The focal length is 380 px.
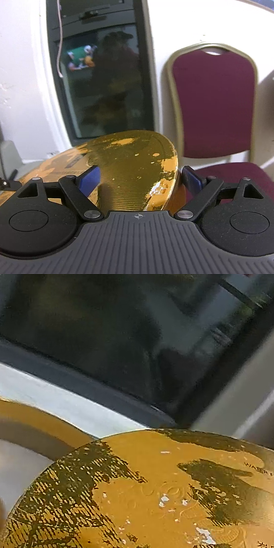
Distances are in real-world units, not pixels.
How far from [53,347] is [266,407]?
41.4cm

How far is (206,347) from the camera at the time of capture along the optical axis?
734mm

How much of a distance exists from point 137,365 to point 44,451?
0.313m

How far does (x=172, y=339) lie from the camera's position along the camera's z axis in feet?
2.377

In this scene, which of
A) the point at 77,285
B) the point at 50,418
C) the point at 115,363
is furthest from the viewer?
the point at 115,363

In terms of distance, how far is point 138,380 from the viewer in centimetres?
76.9

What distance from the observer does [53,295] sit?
2.161ft

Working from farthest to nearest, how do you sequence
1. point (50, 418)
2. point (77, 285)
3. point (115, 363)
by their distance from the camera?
point (115, 363) > point (77, 285) > point (50, 418)

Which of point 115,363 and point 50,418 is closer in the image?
point 50,418

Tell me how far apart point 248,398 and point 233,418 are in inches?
1.92

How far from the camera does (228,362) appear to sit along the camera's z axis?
0.741 meters

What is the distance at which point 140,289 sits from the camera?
66.7cm

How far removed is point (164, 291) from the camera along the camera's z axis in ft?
2.200

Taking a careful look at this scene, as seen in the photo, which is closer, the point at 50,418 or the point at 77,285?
the point at 50,418

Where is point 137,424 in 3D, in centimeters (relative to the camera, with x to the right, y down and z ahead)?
(0.1, 2.9, 79.5)

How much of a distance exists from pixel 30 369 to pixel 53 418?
0.258 m

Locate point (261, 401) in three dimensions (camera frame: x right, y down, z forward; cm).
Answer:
(22.9, -2.6, 67.3)

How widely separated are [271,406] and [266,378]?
0.055 m

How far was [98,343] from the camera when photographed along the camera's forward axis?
0.720 metres

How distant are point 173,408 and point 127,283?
290mm

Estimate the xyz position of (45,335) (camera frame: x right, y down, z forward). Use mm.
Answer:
(-171, -150, 699)

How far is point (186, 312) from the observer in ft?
2.278
